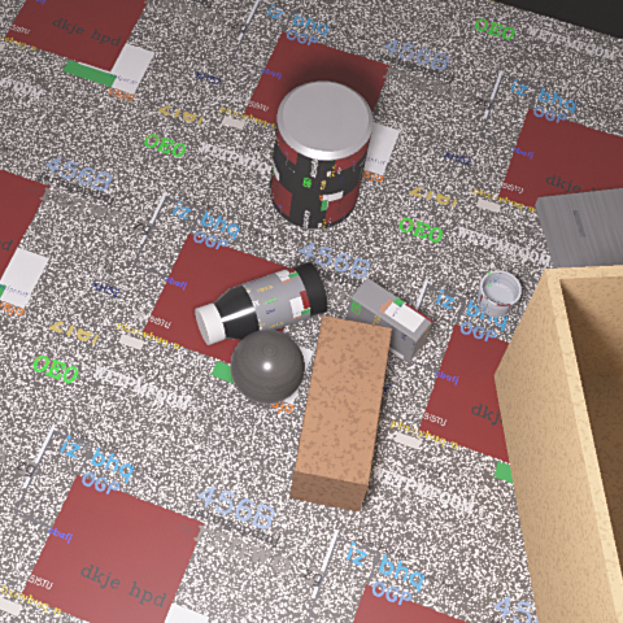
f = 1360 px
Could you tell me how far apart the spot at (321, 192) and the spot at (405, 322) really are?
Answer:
123 millimetres
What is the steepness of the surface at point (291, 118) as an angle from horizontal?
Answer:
0°
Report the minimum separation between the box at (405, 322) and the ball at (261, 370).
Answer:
56 millimetres
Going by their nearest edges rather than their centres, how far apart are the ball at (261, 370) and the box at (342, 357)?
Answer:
5 millimetres
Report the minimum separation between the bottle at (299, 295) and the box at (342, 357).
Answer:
19 millimetres
